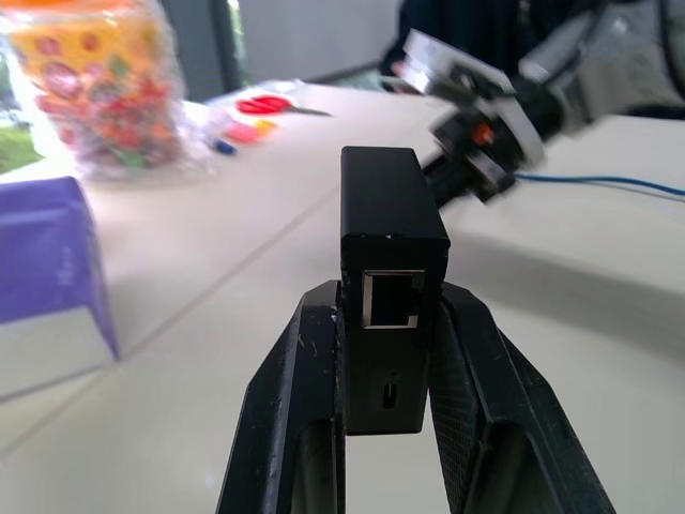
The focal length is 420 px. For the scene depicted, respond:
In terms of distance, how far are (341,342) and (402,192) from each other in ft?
0.119

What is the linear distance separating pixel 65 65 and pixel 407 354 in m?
0.424

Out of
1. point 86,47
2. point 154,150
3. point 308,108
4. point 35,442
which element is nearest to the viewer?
point 35,442

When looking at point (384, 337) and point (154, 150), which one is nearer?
point (384, 337)

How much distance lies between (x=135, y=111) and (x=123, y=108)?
0.011 meters

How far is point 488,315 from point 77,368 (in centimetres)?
24.0

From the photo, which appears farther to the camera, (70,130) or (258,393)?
(70,130)

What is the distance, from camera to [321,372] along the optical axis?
6.5 cm

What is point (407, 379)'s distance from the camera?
9.1 centimetres

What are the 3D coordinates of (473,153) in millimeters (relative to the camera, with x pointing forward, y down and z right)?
(253, -65, 78)

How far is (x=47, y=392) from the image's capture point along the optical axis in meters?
0.232

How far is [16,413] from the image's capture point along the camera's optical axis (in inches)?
8.72

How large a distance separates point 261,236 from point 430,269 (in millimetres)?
292

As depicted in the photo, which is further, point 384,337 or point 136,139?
point 136,139

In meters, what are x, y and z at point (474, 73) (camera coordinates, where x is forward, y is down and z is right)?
(0.230, -0.103, 0.072)

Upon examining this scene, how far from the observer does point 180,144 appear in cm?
47.1

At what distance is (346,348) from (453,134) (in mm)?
200

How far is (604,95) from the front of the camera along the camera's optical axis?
243mm

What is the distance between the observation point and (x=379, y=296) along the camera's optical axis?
0.082 meters

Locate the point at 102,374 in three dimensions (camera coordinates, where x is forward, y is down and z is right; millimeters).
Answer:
(242, 66, -140)

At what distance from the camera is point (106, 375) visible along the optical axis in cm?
24.1

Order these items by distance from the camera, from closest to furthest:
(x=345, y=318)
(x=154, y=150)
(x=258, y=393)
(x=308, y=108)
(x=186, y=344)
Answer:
(x=258, y=393) < (x=345, y=318) < (x=186, y=344) < (x=154, y=150) < (x=308, y=108)

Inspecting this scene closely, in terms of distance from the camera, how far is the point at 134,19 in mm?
375
